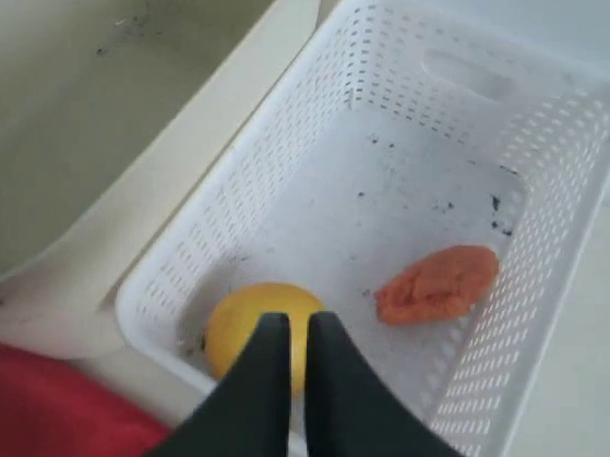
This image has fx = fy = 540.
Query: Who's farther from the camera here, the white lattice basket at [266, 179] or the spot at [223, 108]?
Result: the white lattice basket at [266, 179]
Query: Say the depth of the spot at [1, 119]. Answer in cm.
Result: 32.1cm
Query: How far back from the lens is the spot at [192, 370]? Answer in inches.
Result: 7.7in
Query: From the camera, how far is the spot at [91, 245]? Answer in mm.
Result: 168mm
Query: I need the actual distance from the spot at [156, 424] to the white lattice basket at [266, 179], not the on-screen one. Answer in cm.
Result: 12.9cm
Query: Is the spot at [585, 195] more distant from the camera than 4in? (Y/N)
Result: Y
